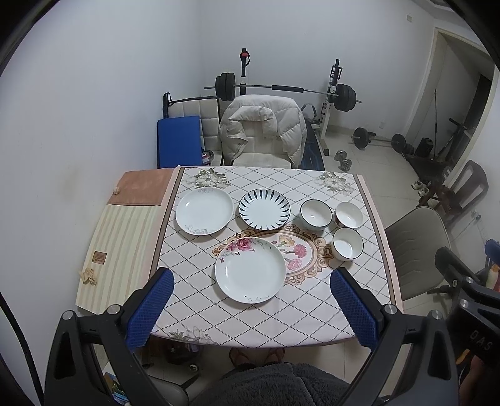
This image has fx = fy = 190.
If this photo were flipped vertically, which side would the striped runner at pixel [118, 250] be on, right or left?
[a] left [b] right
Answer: a
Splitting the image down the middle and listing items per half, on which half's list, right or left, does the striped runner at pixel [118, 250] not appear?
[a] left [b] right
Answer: b
